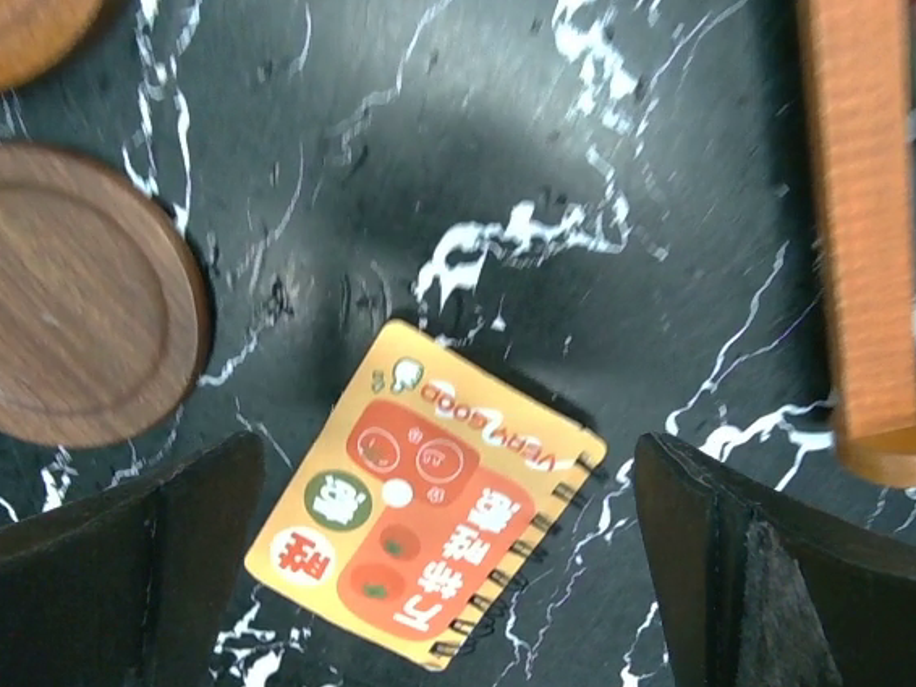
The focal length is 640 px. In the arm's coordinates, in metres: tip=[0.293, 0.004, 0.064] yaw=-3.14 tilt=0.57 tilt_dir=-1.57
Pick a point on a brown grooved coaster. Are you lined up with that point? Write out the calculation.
Brown grooved coaster: pixel (86, 320)
Spot straight below the gripper: (450, 384)
Offset right in the picture ≈ -0.105 m
Offset up in the picture ≈ 0.018 m
Picture right, in the arm's axes = (cos(yaw), sin(yaw)) = (cos(-3.14), sin(-3.14)) = (-1.000, -0.002)
Picture up, in the arm's axes = (-sin(yaw), cos(yaw)) = (0.002, -1.000)
Move = offset right × picture right + offset up × picture up = -0.105 × (-1.000, -0.002) + 0.018 × (0.002, -1.000) = (0.105, -0.018) m
Target = tip + move = (0.293, 0.004) + (0.105, -0.018) = (0.398, -0.014) m
Distance to move = √(0.105² + (-0.018)²) = 0.107 m
Lined up (within 0.02 m)? 0.107 ≥ 0.02, so no
